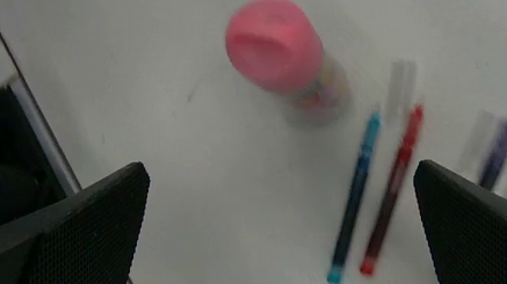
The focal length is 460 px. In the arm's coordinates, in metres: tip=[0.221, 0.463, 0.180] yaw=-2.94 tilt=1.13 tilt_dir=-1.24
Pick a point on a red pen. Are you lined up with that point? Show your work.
Red pen: pixel (408, 142)
Going straight down, the gripper lands at: (348, 192)
Gap right in the image ≈ 0.040 m
Gap up in the image ≈ 0.033 m
Image right, in the arm's axes = (cos(yaw), sin(yaw)) = (cos(-2.94), sin(-2.94)) = (-0.980, -0.200)
Image up, in the arm's axes = (-sin(yaw), cos(yaw)) = (0.200, -0.980)
Move = gap right × image right + gap up × image up = 0.040 × (-0.980, -0.200) + 0.033 × (0.200, -0.980) = (-0.033, -0.040) m
Goal = tip + move = (0.221, 0.463) + (-0.033, -0.040) = (0.188, 0.423) m
Distance to move = √((-0.033)² + (-0.040)²) = 0.052 m
Lined up (within 0.02 m)? 0.052 ≥ 0.02, so no
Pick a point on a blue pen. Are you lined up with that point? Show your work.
Blue pen: pixel (372, 125)
Going straight down, the gripper lands at: (348, 192)
Gap right in the image ≈ 0.017 m
Gap up in the image ≈ 0.044 m
Image right, in the arm's axes = (cos(yaw), sin(yaw)) = (cos(-2.94), sin(-2.94)) = (-0.980, -0.200)
Image up, in the arm's axes = (-sin(yaw), cos(yaw)) = (0.200, -0.980)
Move = gap right × image right + gap up × image up = 0.017 × (-0.980, -0.200) + 0.044 × (0.200, -0.980) = (-0.008, -0.047) m
Goal = tip + move = (0.221, 0.463) + (-0.008, -0.047) = (0.213, 0.416) m
Distance to move = √((-0.008)² + (-0.047)²) = 0.048 m
Lined up (within 0.02 m)? 0.048 ≥ 0.02, so no
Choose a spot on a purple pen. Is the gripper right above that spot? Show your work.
Purple pen: pixel (504, 143)
Going straight down, the gripper lands at: (348, 192)
Gap right in the image ≈ 0.099 m
Gap up in the image ≈ 0.030 m
Image right, in the arm's axes = (cos(yaw), sin(yaw)) = (cos(-2.94), sin(-2.94)) = (-0.980, -0.200)
Image up, in the arm's axes = (-sin(yaw), cos(yaw)) = (0.200, -0.980)
Move = gap right × image right + gap up × image up = 0.099 × (-0.980, -0.200) + 0.030 × (0.200, -0.980) = (-0.091, -0.049) m
Goal = tip + move = (0.221, 0.463) + (-0.091, -0.049) = (0.130, 0.414) m
Distance to move = √((-0.091)² + (-0.049)²) = 0.103 m
Lined up (within 0.02 m)? 0.103 ≥ 0.02, so no
